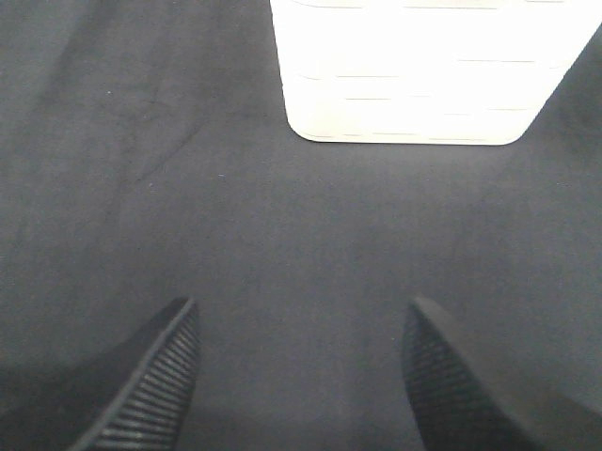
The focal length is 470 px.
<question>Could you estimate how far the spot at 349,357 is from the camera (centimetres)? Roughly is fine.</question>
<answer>32 cm</answer>
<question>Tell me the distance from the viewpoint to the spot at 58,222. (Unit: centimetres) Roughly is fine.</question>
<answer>38 cm</answer>
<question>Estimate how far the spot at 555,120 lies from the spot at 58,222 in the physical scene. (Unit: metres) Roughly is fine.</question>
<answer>0.44 m</answer>
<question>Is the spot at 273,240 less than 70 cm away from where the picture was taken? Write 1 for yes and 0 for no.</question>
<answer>1</answer>
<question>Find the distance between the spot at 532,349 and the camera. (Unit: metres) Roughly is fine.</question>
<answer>0.32 m</answer>
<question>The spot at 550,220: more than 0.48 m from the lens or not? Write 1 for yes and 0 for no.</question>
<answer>0</answer>
